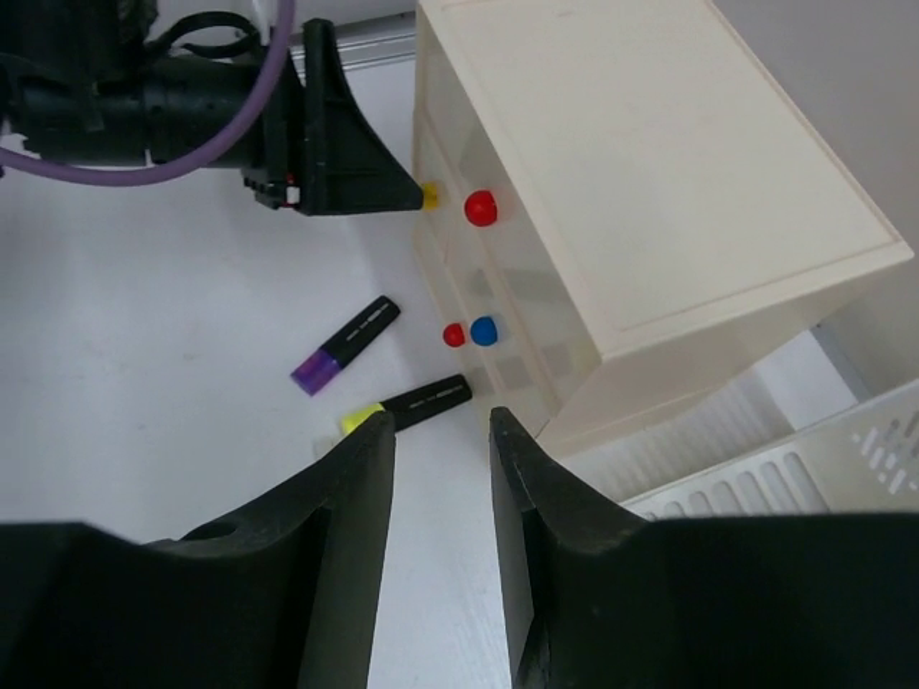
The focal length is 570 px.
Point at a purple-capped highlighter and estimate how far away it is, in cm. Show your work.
Position in the image: (342, 348)
Edges: (300, 387), (392, 302)
Span in pixels = √((392 − 300)² + (387 − 302)²) = 125 px
True span ≈ 10.4 cm
Depth = focal length × true span / span in pixels = 570 × 10.4 / 125 = 47.4 cm
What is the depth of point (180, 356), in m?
0.458
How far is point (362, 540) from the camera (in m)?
0.102
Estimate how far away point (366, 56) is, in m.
0.627
